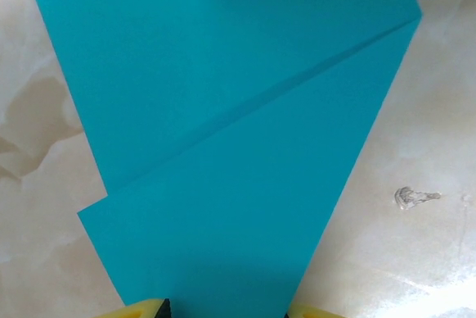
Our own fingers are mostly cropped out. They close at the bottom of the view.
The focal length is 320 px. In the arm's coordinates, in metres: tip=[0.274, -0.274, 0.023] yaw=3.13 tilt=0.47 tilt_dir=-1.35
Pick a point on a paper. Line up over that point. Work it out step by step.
Paper: pixel (215, 232)
Where the gripper would land: (223, 316)
Error right in the picture ≈ -0.003 m
Error up in the picture ≈ 0.025 m
Picture right, in the arm's axes = (cos(yaw), sin(yaw)) = (cos(3.13), sin(3.13)) = (-1.000, 0.012)
Picture up, in the arm's axes = (-sin(yaw), cos(yaw)) = (-0.012, -1.000)
Move = error right × picture right + error up × picture up = -0.003 × (-1.000, 0.012) + 0.025 × (-0.012, -1.000) = (0.003, -0.025) m
New position = tip + move = (0.274, -0.274) + (0.003, -0.025) = (0.277, -0.299) m
Length of the move = √(0.003² + (-0.025)²) = 0.025 m
Lined up to begin with (within 0.02 m)? 0.025 ≥ 0.02, so no
